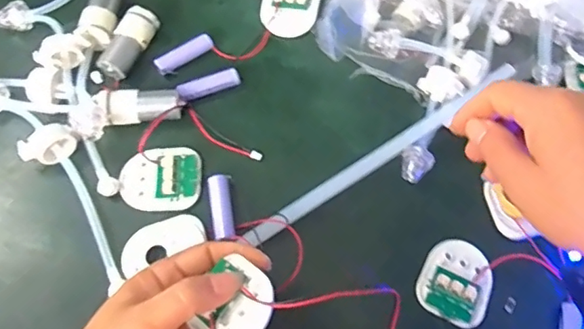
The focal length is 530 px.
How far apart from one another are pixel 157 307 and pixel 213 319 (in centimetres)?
3.4

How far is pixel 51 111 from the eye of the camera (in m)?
0.43

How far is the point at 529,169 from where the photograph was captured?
9.74 inches

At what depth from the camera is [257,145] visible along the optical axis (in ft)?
1.43

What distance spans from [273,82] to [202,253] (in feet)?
0.57

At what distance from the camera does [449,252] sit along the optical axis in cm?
39.8

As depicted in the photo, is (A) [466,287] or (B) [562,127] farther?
(A) [466,287]

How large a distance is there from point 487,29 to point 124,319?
35.5cm

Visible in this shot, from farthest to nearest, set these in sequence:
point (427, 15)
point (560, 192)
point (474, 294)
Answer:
point (427, 15) → point (474, 294) → point (560, 192)

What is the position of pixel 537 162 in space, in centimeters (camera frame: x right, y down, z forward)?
(11.7, -0.1, 24.4)

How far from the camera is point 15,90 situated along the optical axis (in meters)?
0.43

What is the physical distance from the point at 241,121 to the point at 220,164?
4.2cm

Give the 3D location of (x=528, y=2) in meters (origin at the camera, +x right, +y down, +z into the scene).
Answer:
(0.210, -0.143, 0.441)

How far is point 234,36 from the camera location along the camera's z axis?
18.58 inches

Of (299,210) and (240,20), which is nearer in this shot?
(299,210)

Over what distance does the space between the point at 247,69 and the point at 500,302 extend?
27.4cm

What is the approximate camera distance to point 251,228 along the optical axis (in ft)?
1.31

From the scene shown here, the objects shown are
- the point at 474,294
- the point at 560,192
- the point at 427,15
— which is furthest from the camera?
the point at 427,15

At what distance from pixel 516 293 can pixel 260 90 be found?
258 millimetres

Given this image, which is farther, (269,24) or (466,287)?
(269,24)

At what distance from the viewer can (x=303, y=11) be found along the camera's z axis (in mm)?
479

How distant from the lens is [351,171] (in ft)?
1.34

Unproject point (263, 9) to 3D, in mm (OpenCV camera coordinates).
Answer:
(-24, -143, 477)
